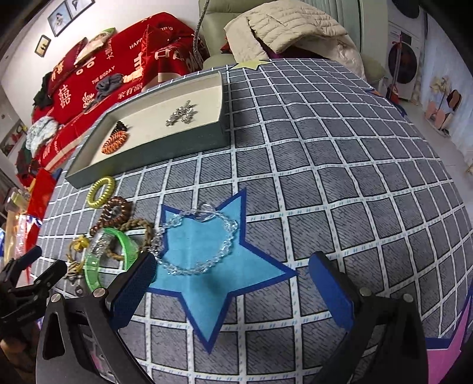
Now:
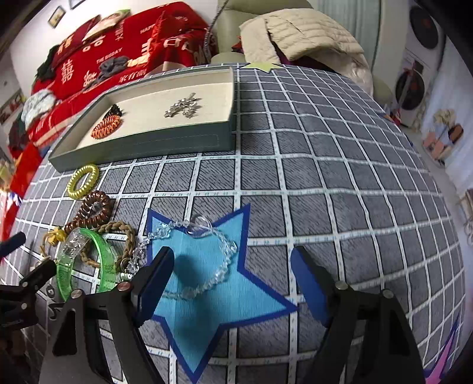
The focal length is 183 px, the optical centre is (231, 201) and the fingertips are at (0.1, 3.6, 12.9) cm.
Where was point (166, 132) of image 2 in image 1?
[168, 139]
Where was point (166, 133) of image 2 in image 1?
[169, 140]
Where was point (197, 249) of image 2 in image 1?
[204, 230]
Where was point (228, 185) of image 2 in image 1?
[226, 175]
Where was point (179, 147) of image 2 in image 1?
[181, 150]
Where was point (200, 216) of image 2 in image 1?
[205, 203]
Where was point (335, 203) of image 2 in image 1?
[322, 177]
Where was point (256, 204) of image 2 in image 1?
[251, 187]
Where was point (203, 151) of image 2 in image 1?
[202, 150]
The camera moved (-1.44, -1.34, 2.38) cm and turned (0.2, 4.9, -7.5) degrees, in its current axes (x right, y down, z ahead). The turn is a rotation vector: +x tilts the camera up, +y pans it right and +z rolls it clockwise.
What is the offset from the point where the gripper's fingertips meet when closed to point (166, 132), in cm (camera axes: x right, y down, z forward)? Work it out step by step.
In image 1: (168, 139)
Lens distortion: too large to triangulate
Depth: about 15.8 cm
Right of the camera: about -6.3 cm
Down from the camera: about -6.7 cm
Offset = (right, down, depth) - fingertips = (-6.3, -6.7, 15.8) - (0.1, 3.6, 12.9) = (-6.4, -10.3, 2.9) cm
If I closed now, would that point be between the fingertips? no
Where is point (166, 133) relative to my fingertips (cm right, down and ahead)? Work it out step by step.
In image 1: (169, 140)
Lens distortion: small
Corrected for the turn = (169, 140) rotated by (-0.2, -4.9, 7.5) degrees = (160, 130)
Disparity in x = 160 - 166 = -6 px, too small to triangulate
Depth: about 15.9 cm
Right of the camera: about -6.3 cm
Down from the camera: about -6.6 cm
Offset = (right, down, depth) - fingertips = (-6.3, -6.6, 15.9) - (0.1, 3.6, 12.9) = (-6.4, -10.2, 3.0) cm
If I closed now, would that point be between the fingertips? no
